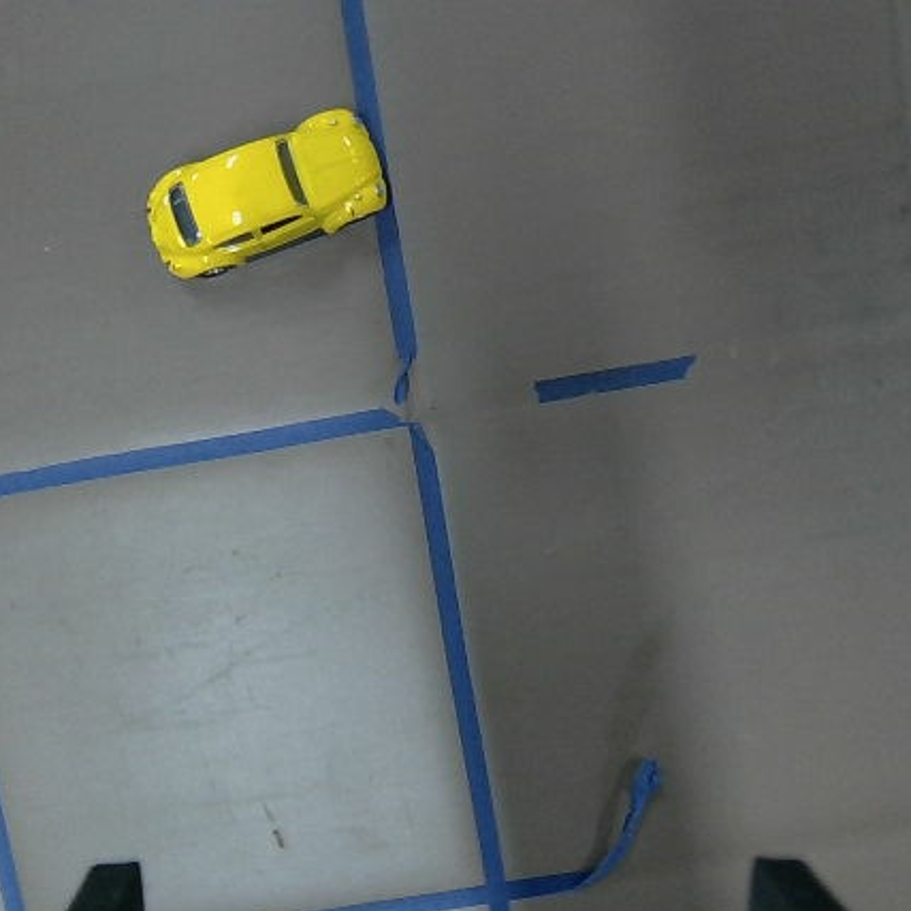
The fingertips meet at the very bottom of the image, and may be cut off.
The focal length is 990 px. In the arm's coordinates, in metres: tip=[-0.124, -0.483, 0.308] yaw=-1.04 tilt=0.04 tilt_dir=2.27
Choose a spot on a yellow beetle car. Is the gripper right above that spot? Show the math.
Yellow beetle car: at (263, 197)
Going straight down, the gripper lands at: (424, 562)
Error right in the image ~ -0.069 m
Error up in the image ~ 0.165 m
Image right, in the arm's axes = (cos(yaw), sin(yaw)) = (cos(-1.04), sin(-1.04)) = (0.506, -0.862)
Image up, in the arm's axes = (-sin(yaw), cos(yaw)) = (0.862, 0.506)
Move = error right * image right + error up * image up = -0.069 * (0.506, -0.862) + 0.165 * (0.862, 0.506) = (0.107, 0.143) m
Target = tip + move = (-0.124, -0.483) + (0.107, 0.143) = (-0.017, -0.340) m
Distance to move = sqrt(0.107**2 + 0.143**2) = 0.179 m
Lined up (within 0.02 m)? 0.179 >= 0.02, so no
